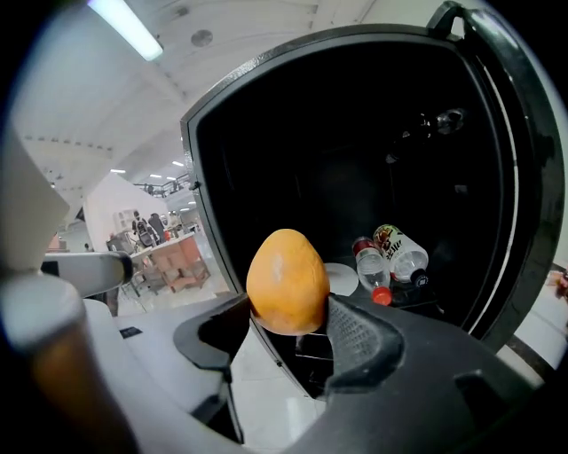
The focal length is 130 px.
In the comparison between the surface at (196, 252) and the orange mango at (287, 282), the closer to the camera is the orange mango at (287, 282).
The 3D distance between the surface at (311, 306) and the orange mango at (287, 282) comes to twenty-six millimetres.
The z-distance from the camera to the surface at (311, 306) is ninety-three millimetres.
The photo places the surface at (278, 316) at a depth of ninety-five millimetres.
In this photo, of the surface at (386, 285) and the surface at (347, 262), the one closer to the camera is the surface at (386, 285).
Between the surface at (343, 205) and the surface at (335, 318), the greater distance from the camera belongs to the surface at (343, 205).
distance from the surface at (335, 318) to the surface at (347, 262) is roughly three hundred forty-six millimetres
